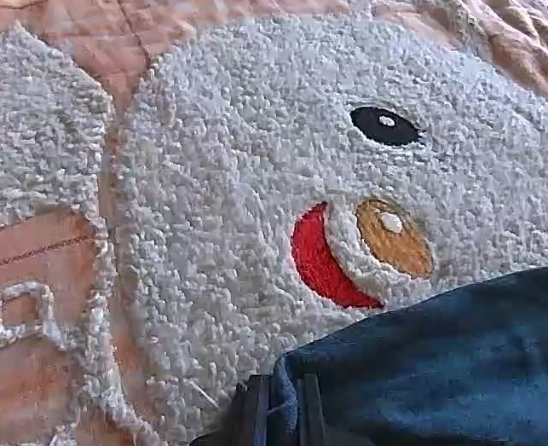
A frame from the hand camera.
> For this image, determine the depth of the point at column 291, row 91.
217 millimeters.
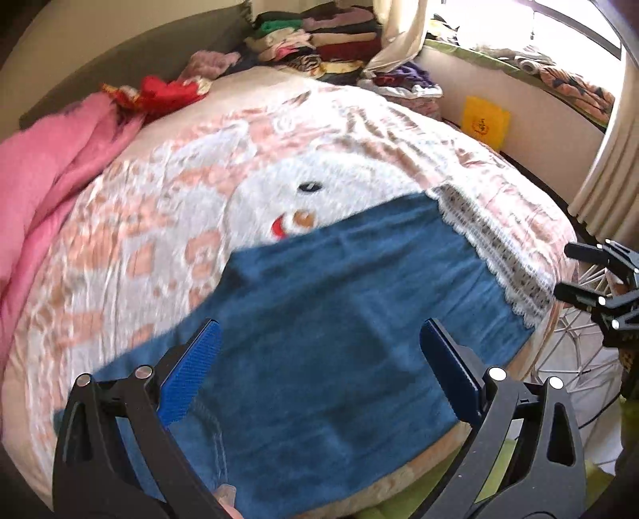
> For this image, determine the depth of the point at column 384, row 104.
546 millimeters.
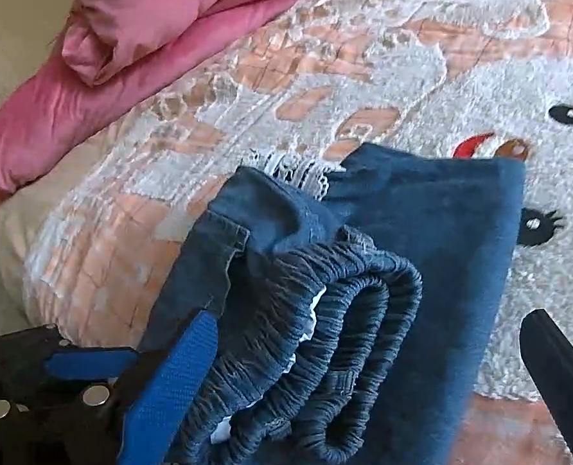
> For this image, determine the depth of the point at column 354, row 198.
218 millimeters.
